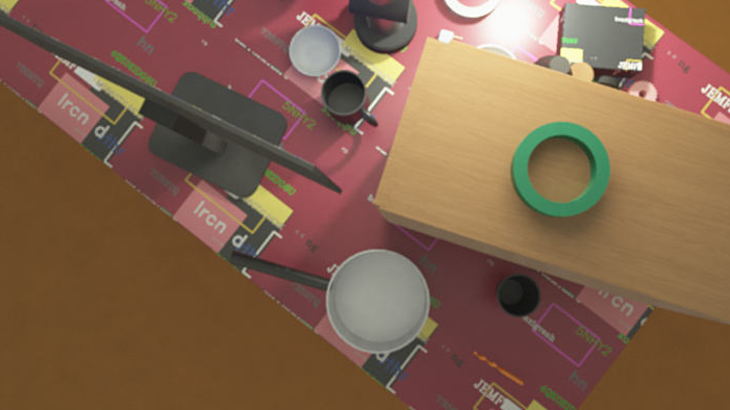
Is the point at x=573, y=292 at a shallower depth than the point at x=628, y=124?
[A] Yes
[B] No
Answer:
[B]
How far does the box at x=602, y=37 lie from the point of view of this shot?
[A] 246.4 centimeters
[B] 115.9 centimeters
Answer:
[B]
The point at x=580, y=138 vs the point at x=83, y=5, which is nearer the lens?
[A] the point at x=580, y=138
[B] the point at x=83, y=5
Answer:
[A]
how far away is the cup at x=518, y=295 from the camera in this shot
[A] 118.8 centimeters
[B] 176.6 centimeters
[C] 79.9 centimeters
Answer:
[A]
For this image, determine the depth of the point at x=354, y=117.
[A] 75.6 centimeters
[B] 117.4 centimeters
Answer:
[B]
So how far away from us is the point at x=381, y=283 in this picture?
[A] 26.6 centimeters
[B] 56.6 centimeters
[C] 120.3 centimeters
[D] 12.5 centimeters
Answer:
[C]
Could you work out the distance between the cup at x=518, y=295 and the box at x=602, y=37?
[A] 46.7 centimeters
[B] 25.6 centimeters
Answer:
[A]
